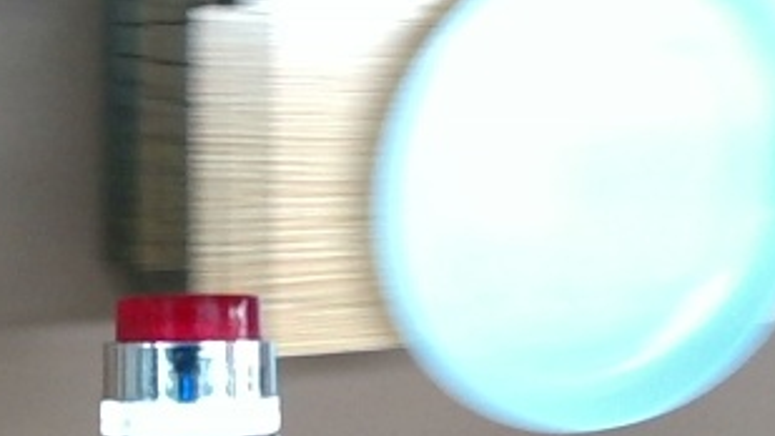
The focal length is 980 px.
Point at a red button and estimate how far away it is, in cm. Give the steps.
Position in the image: (144, 316)
Opposite edges: (116, 318), (257, 318)
Apparent span = 257 - 116 = 141 px
True span ≈ 2.3 cm
Depth = focal length × true span / apparent span = 980 × 2.3 / 141 = 16.0 cm
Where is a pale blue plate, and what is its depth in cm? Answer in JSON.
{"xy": [608, 146], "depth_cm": 35.7}
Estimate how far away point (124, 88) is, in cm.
47.3
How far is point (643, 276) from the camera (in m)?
0.37
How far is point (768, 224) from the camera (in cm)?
37.9
